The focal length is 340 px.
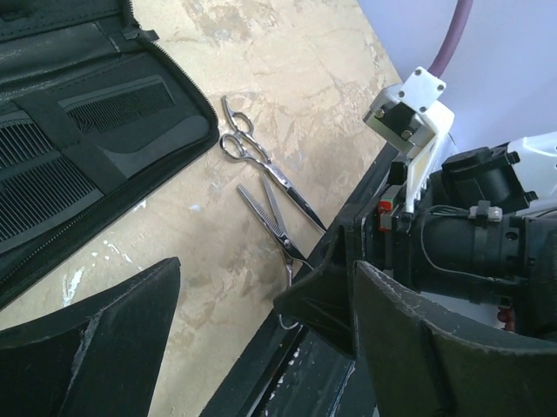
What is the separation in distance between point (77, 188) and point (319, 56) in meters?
0.362

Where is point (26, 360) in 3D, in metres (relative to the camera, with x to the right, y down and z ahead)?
(-0.044, 0.026, 0.058)

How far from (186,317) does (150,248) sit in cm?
5.5

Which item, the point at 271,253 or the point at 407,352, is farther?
the point at 271,253

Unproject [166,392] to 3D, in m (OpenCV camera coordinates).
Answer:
(-0.076, 0.117, 0.217)

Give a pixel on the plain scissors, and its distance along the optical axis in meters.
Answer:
[261,165], 0.326 meters

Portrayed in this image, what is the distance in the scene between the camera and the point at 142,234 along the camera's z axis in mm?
234

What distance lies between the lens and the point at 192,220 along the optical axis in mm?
263

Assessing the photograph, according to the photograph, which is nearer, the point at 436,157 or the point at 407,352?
the point at 407,352

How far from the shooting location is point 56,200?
0.641 feet

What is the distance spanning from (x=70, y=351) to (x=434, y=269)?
7.35 inches

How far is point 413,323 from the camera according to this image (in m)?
0.080

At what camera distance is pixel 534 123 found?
2.015 ft

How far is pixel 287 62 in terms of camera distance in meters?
0.403

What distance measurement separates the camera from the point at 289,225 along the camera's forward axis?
1.092 feet

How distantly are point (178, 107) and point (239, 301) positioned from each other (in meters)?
0.164

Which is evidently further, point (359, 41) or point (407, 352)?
point (359, 41)

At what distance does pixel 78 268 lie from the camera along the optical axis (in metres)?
0.203
